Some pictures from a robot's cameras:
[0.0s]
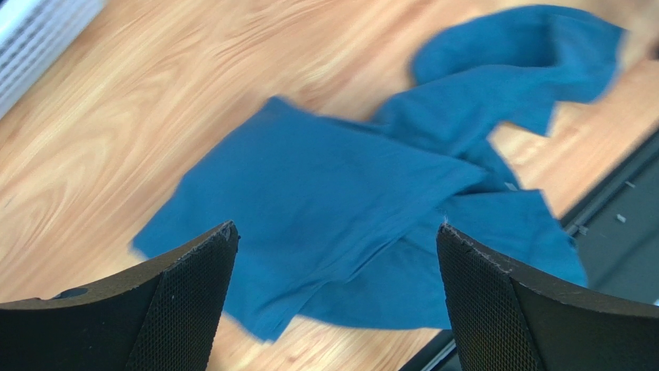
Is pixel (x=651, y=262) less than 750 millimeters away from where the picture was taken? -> yes
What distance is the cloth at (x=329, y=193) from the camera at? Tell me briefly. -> Close to 330 millimeters.
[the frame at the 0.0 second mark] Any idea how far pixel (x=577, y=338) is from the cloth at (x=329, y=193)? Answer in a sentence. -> That's roughly 274 millimeters.
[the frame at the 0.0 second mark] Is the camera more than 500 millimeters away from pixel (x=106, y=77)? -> no
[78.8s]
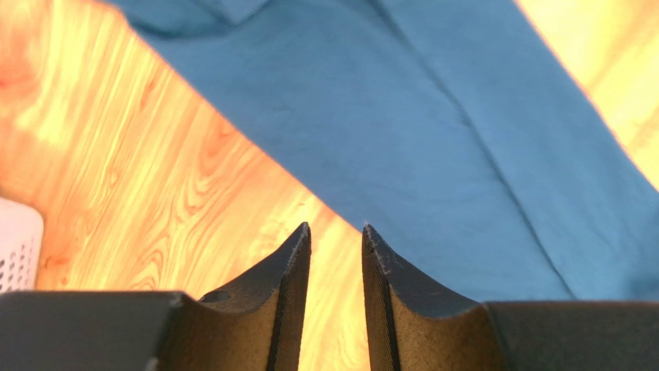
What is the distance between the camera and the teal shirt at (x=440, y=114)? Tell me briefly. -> Close to 283 millimeters.
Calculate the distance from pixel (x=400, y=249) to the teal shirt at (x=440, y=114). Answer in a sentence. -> They're about 124 millimeters apart.
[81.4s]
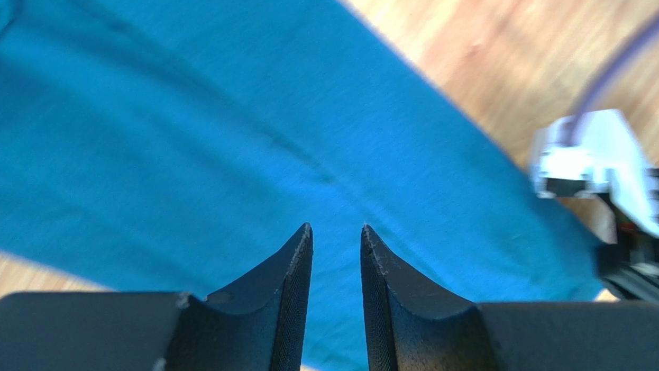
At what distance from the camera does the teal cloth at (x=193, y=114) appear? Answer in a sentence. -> Its depth is about 197 millimeters.
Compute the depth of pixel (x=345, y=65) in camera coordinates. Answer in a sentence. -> The camera is 205 millimeters from pixel (x=345, y=65).
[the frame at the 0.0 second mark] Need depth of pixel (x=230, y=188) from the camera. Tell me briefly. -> 331 millimeters, roughly.
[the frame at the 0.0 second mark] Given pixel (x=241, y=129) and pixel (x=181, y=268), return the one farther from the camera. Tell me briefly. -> Pixel (x=241, y=129), by depth.
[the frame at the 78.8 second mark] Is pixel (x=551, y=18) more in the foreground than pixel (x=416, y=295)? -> no
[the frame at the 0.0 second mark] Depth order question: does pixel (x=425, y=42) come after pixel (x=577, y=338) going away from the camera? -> yes
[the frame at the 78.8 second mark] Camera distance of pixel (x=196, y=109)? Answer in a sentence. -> It's roughly 285 millimeters from the lens.
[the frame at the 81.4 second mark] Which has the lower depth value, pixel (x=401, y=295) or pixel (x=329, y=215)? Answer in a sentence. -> The nearer one is pixel (x=401, y=295).
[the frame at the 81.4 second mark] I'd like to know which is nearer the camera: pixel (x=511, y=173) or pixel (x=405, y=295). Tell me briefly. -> Looks like pixel (x=405, y=295).
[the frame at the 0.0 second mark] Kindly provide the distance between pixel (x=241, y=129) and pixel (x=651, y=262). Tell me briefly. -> 456 millimeters or so.
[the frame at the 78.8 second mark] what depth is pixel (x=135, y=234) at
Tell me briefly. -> Somewhere near 313 millimeters.
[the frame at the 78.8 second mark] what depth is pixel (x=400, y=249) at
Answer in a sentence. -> It's about 313 millimeters away.
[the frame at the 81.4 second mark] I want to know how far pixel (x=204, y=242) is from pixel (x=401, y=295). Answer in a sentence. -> It comes to 172 millimeters.
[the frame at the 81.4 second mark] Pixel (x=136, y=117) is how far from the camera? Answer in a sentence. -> I'd estimate 192 millimeters.
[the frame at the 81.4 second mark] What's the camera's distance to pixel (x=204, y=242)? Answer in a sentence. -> That's 218 millimeters.
